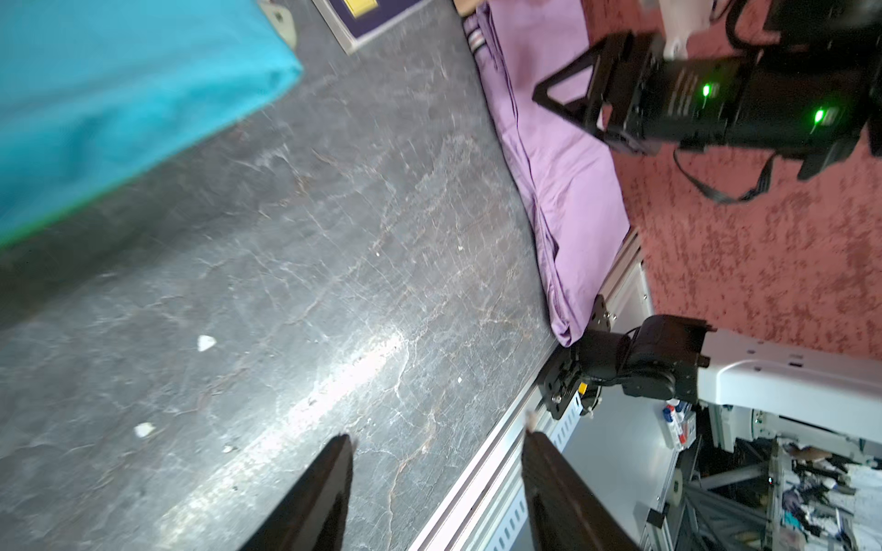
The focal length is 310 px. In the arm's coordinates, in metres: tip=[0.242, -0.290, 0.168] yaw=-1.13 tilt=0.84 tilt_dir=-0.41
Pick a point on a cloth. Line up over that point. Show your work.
Cloth: pixel (528, 37)
Going straight down, the gripper lands at: (296, 358)
Error right in the picture ≈ 0.236 m
Error up in the picture ≈ 0.312 m
Picture right, in the arm's axes = (cos(yaw), sin(yaw)) = (cos(-1.13), sin(-1.13)) = (0.427, -0.904)
Picture up, in the arm's axes = (-sin(yaw), cos(yaw)) = (0.904, 0.427)
Move = error right × picture right + error up × picture up = 0.236 × (0.427, -0.904) + 0.312 × (0.904, 0.427) = (0.383, -0.080) m
Target = tip + move = (0.242, -0.290) + (0.383, -0.080) = (0.625, -0.370) m
Length of the move = √(0.383² + (-0.080)²) = 0.391 m
Lined up already (within 0.02 m)? 0.391 ≥ 0.02, so no
